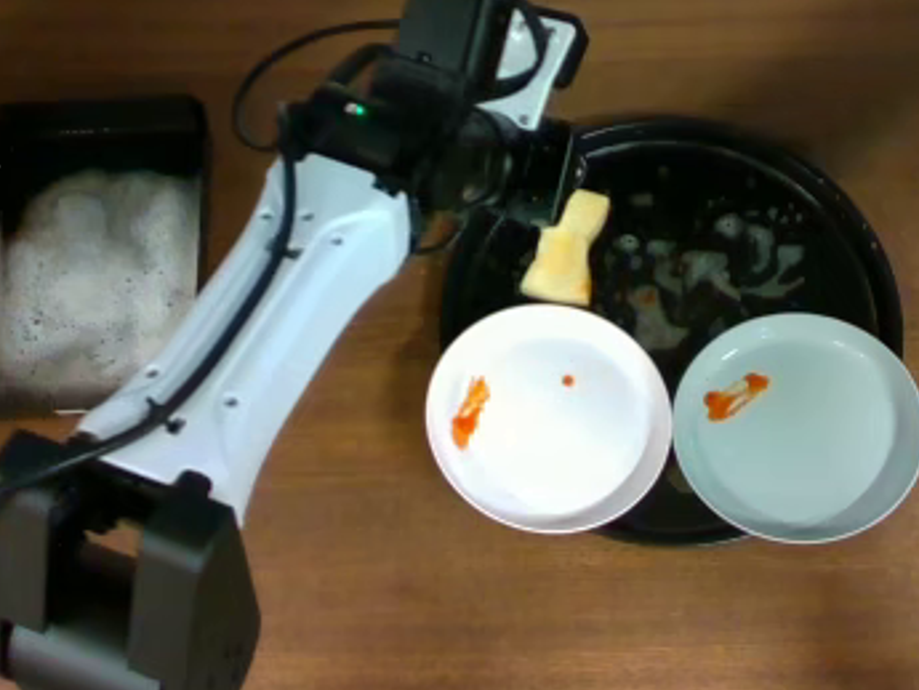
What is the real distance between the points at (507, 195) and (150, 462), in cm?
33.4
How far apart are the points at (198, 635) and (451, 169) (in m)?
0.251
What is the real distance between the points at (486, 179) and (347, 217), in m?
0.168
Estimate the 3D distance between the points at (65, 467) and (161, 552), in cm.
5.1
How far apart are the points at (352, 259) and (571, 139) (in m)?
0.230
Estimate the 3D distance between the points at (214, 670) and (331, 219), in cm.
19.4
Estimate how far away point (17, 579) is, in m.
0.459
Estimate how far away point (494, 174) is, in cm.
70.5
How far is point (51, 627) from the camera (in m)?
0.469
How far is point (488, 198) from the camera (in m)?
0.728
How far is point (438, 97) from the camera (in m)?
0.628
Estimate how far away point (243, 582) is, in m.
0.479
